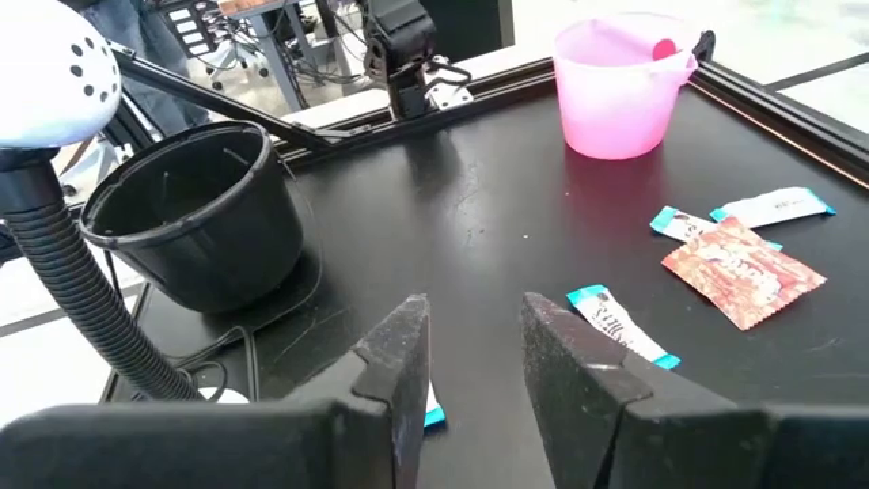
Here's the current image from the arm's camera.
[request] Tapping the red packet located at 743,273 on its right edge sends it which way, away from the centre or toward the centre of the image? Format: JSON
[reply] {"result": "toward the centre"}
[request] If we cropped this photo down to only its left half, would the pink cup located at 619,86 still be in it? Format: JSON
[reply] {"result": "no"}
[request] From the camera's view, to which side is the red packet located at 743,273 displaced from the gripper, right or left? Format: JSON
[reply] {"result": "right"}
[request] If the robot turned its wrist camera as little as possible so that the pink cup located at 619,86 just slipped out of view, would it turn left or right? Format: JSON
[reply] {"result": "left"}
